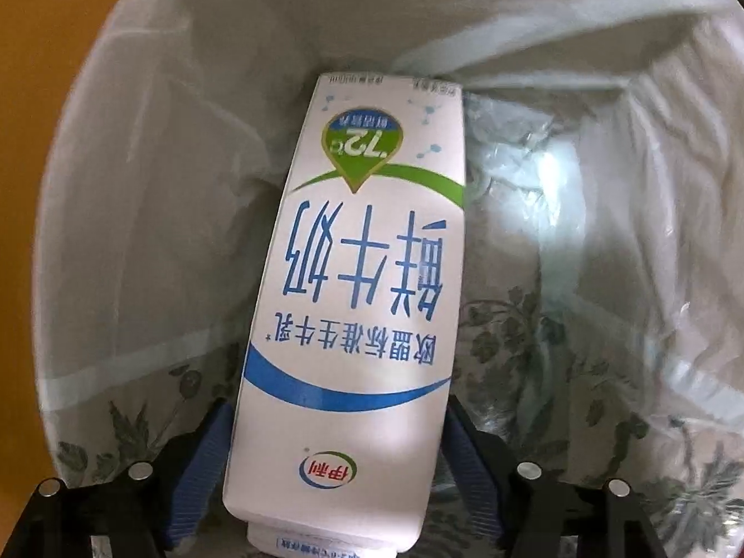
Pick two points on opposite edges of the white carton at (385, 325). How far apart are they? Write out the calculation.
Actual span ≈ 6.2 cm
Endpoints: (257, 302), (455, 338)
Span in the image = √((455 - 257)² + (338 - 302)²) = 201 px
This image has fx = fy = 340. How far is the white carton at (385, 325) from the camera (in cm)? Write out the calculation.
Distance = focal length · actual span / span in the image = 340 · 6.2 / 201 = 10.5 cm
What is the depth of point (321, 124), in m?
0.116
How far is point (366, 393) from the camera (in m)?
0.095
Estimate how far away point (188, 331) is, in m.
0.119
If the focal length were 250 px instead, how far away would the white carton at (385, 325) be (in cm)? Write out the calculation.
Distance = focal length · actual span / span in the image = 250 · 6.2 / 201 = 7.7 cm
